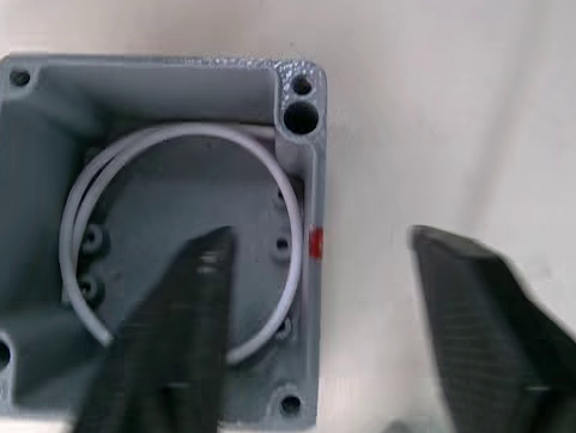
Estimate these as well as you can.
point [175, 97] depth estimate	4 in.
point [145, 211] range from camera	5 in.
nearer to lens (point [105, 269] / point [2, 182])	Point [2, 182].
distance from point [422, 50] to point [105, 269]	5 in.
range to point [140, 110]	5 in.
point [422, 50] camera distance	6 in.
